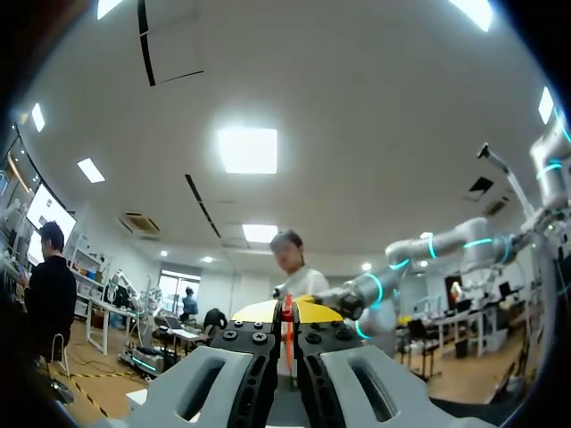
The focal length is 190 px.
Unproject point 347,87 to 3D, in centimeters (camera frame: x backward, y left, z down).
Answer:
(-123.1, -47.7, -109.8)

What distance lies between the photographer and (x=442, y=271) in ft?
14.38

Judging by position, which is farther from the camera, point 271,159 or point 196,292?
point 196,292

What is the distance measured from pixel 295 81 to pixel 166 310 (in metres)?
6.28

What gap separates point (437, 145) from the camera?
5.055ft

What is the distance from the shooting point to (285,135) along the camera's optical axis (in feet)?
5.55

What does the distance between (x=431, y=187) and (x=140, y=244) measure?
6.38 metres

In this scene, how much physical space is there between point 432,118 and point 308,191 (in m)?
1.75

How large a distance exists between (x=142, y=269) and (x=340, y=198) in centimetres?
562.1

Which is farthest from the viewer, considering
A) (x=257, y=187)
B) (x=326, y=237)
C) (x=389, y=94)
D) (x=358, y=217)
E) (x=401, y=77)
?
(x=326, y=237)

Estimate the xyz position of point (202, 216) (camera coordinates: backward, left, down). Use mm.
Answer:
(-2898, 1432, -68)

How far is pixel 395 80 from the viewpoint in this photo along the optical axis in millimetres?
1072

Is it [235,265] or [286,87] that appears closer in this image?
[286,87]

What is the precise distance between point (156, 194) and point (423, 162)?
12.324 ft

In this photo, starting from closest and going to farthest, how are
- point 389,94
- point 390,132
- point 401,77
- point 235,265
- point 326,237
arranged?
point 401,77 → point 389,94 → point 390,132 → point 326,237 → point 235,265

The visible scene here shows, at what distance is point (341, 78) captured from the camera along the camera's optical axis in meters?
1.16

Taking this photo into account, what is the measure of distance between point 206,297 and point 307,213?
3.81m

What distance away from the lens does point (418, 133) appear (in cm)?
147.5

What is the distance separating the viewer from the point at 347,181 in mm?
2196

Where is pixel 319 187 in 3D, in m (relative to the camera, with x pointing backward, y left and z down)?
(-2.309, -0.373, -0.406)

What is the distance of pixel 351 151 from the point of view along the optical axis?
1814 millimetres

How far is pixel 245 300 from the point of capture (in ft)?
14.89

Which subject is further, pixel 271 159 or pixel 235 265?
pixel 235 265
